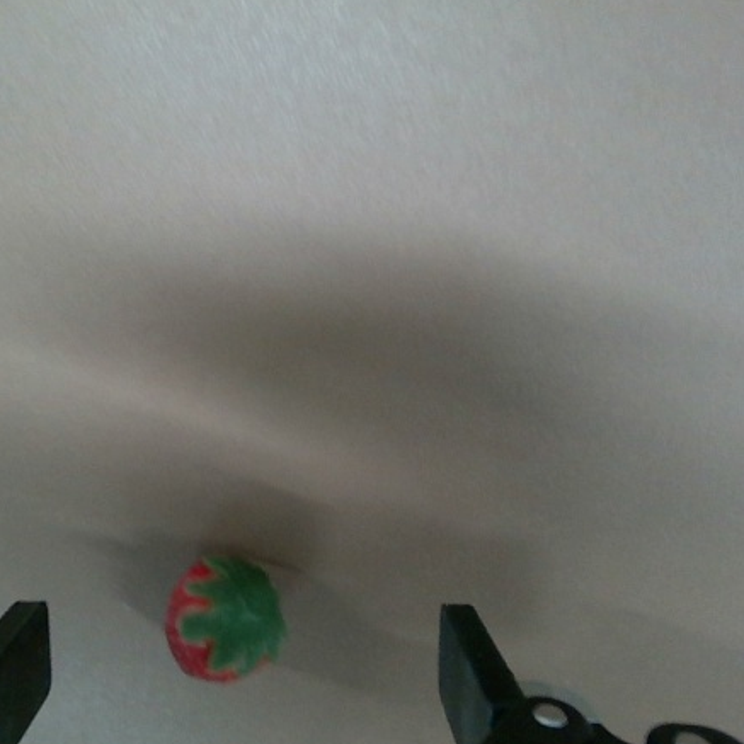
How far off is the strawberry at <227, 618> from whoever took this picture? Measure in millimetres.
Around 166 mm
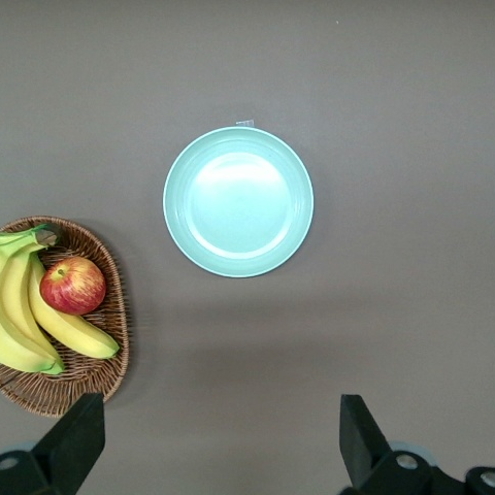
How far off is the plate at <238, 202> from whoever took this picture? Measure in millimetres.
Around 544 mm
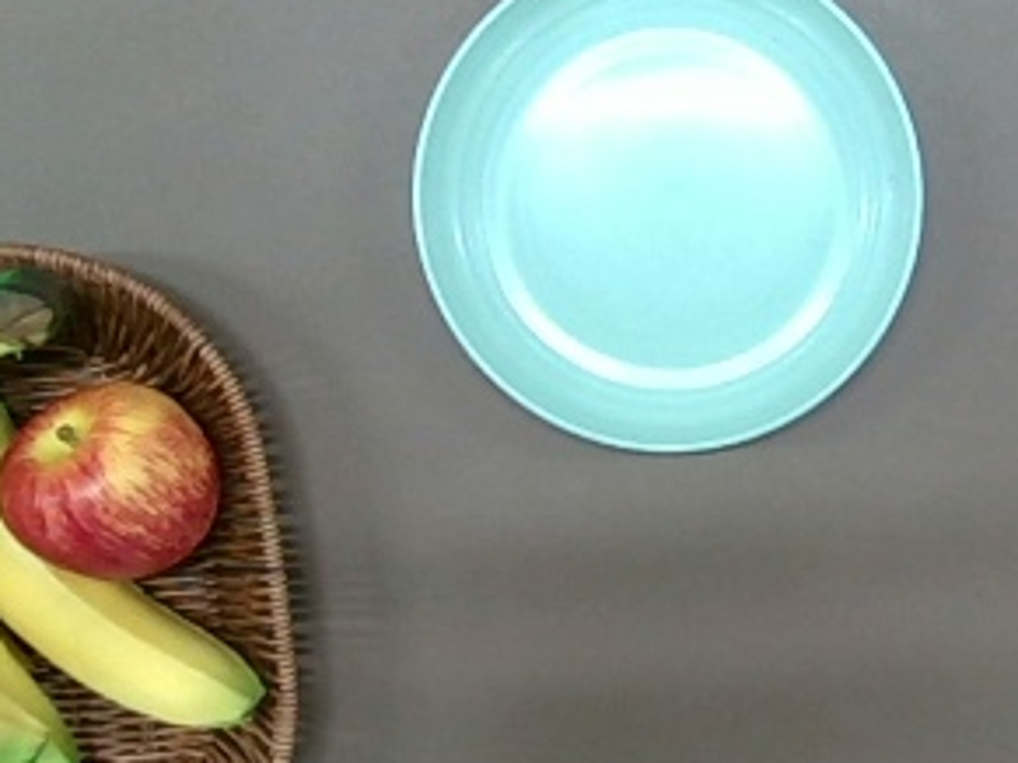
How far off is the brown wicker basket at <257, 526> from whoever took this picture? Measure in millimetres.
Around 544 mm
